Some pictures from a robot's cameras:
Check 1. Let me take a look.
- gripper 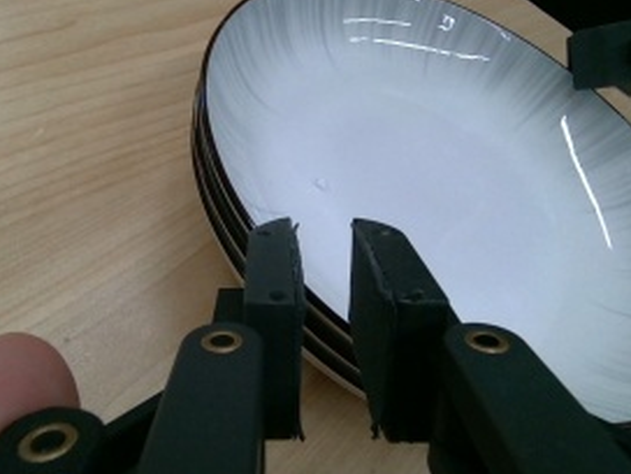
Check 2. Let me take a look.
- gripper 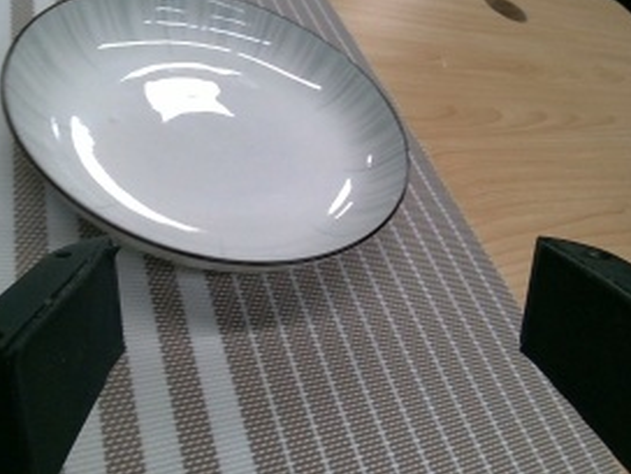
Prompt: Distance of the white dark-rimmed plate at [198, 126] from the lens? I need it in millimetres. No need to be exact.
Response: 248

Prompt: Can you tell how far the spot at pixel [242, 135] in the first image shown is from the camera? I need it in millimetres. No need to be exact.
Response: 160

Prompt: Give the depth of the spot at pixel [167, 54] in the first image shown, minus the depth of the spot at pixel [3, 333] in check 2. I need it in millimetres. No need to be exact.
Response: 154

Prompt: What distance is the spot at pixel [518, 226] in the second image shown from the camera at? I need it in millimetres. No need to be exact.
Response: 296

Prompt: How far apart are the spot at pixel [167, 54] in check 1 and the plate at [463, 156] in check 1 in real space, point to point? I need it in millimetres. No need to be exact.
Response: 132

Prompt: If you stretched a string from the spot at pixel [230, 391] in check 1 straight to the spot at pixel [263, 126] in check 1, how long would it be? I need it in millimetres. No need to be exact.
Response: 122

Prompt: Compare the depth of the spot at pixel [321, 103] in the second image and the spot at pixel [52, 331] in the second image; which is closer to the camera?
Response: spot at pixel [52, 331] in the second image

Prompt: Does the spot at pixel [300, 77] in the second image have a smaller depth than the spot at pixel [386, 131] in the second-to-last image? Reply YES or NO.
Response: NO

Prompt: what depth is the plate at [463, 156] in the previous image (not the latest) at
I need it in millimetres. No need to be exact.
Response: 209

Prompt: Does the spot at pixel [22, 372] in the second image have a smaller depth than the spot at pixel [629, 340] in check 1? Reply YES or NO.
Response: YES

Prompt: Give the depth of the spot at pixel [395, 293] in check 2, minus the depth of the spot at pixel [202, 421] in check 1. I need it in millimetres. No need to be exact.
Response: 174

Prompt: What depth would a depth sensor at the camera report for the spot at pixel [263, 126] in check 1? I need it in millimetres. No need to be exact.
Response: 168

